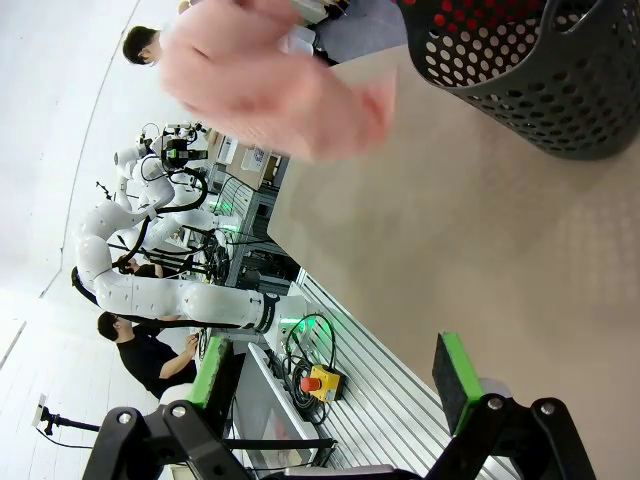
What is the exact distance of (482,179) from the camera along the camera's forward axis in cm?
48.5

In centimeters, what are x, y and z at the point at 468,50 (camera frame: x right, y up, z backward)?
(17.6, 23.5, -36.5)

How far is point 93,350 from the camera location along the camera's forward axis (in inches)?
111.71

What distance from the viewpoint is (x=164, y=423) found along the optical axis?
0.100m

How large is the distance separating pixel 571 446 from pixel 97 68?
4.273 meters

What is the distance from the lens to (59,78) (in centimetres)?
283.3

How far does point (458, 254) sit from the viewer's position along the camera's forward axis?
1.635 feet

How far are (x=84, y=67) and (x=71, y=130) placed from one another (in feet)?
2.301

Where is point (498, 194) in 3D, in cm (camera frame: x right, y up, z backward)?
(24.4, 7.2, -45.4)

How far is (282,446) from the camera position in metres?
0.719

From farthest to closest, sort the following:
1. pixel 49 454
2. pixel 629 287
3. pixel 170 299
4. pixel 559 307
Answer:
pixel 49 454 → pixel 170 299 → pixel 559 307 → pixel 629 287

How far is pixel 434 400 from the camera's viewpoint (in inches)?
24.78

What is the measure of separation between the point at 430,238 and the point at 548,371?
281 millimetres

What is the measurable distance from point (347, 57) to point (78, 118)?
288.7 cm

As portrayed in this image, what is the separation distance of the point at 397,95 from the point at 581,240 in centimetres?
51.4

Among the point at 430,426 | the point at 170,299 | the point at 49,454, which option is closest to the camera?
the point at 430,426

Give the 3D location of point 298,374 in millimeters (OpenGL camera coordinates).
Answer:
(-71, -398, -1078)

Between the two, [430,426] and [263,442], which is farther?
[263,442]

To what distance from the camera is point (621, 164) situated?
296 mm

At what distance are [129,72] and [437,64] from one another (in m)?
3.898

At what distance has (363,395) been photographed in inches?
32.32

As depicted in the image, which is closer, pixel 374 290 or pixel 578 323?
pixel 578 323

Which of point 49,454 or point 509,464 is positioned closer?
point 509,464
